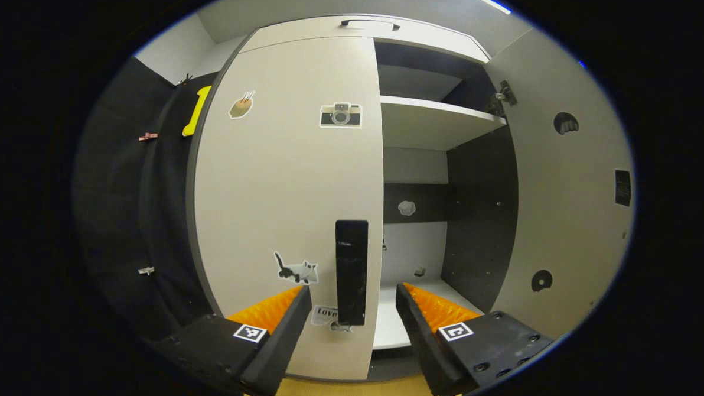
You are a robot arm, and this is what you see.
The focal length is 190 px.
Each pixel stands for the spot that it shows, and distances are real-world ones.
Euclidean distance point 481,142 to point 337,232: 367 mm
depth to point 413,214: 515 mm
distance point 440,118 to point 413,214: 322 mm
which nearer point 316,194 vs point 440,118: point 316,194
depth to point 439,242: 512 mm
